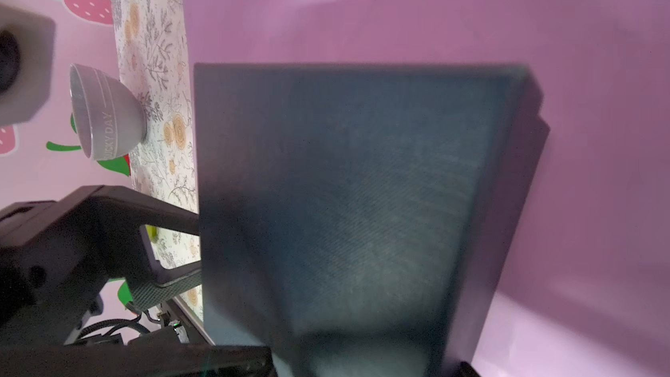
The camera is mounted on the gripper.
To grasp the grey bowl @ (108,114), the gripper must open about 4 in.
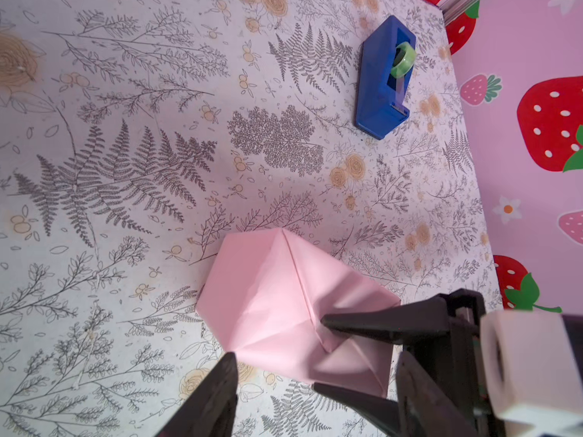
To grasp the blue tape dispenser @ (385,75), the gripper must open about 3 in.
